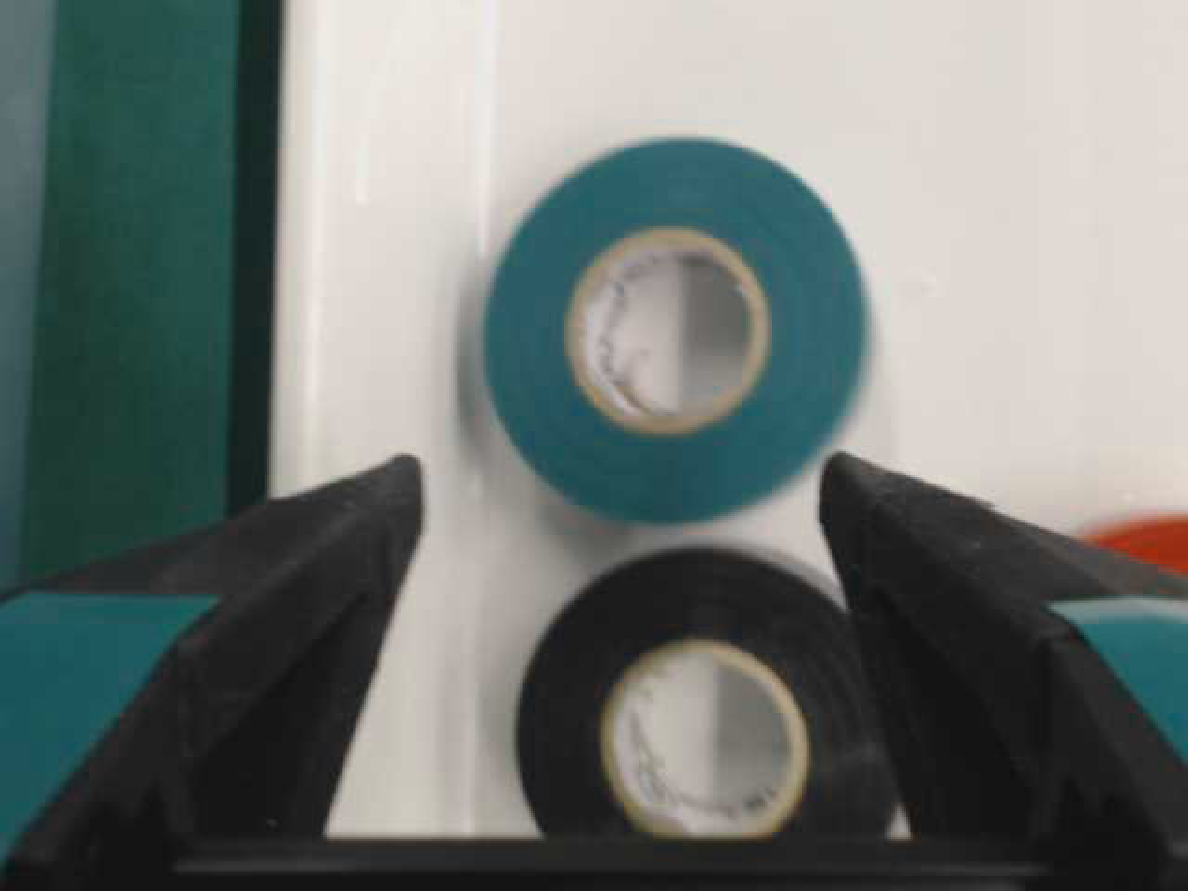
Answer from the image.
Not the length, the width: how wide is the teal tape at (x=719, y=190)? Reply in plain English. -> The teal tape at (x=719, y=190) is roughly 0.067 m across.
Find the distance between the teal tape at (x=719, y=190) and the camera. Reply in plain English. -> The estimated depth of the teal tape at (x=719, y=190) from the camera is 0.204 m.
